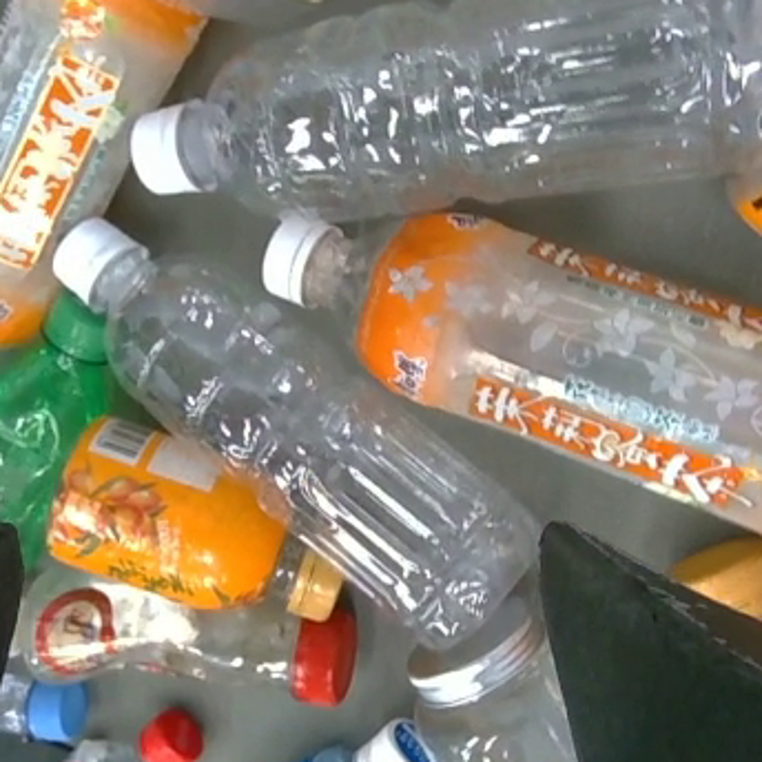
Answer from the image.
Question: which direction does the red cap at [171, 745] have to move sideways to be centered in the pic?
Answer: Right

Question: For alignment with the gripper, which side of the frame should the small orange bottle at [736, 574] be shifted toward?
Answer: Left

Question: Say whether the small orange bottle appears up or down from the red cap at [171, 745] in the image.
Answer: Up

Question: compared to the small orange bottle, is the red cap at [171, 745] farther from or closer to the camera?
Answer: Farther

